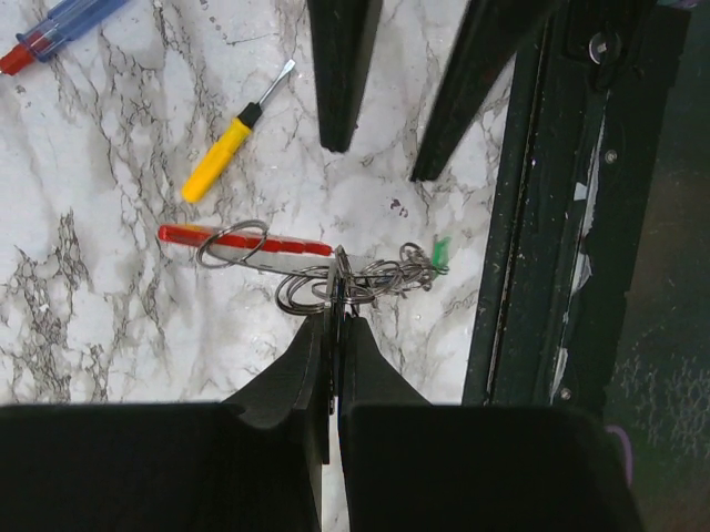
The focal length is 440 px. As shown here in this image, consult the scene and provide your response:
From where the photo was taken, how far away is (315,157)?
0.389 metres

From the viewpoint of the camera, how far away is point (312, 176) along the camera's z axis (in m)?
0.391

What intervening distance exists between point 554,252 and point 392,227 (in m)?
0.164

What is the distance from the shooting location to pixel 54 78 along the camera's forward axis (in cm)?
35.8

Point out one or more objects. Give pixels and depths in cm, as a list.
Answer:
- blue-and-red screwdriver (50, 31): 33.7 cm

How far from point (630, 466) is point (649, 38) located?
1.416ft

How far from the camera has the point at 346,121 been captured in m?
0.109

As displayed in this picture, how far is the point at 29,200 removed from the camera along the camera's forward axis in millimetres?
372

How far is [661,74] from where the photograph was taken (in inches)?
15.90

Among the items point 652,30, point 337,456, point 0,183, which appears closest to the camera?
point 337,456

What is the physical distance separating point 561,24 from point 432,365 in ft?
1.109

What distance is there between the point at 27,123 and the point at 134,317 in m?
0.186

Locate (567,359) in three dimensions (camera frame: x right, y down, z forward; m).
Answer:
(0.214, 0.091, 0.444)

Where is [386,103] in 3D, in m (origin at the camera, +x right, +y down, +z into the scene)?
(0.025, -0.150, 0.387)

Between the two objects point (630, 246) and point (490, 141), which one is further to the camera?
point (630, 246)

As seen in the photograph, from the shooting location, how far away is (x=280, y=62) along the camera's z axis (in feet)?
1.221

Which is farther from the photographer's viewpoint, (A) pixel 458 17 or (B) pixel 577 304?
(B) pixel 577 304

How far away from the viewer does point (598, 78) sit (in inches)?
15.70
